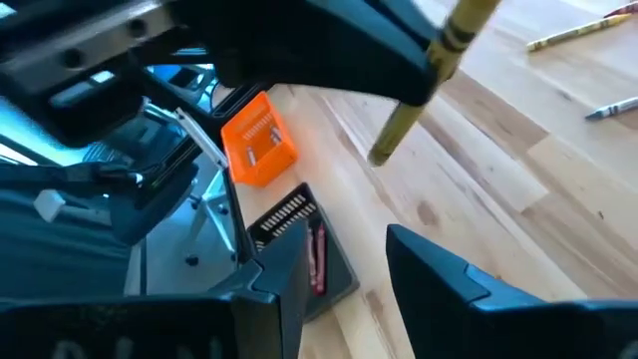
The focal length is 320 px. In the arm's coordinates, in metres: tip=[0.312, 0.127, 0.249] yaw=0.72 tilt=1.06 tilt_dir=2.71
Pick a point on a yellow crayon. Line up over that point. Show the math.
Yellow crayon: at (603, 24)
Spot straight below the gripper: (504, 326)
Gap right in the picture ≈ 0.177 m
Gap up in the picture ≈ 0.290 m
Picture right, in the arm's axes = (cos(yaw), sin(yaw)) = (cos(0.72), sin(0.72)) = (0.752, 0.659)
Picture up, in the arm's axes = (-sin(yaw), cos(yaw)) = (-0.659, 0.752)
Move = gap right * picture right + gap up * picture up = 0.177 * (0.752, 0.659) + 0.290 * (-0.659, 0.752) = (-0.058, 0.335) m
Goal = tip + move = (0.312, 0.127) + (-0.058, 0.335) = (0.254, 0.462) m
Distance to move = sqrt((-0.058)^2 + 0.335^2) = 0.340 m
Lined up already (within 0.02 m)? 0.340 >= 0.02, so no
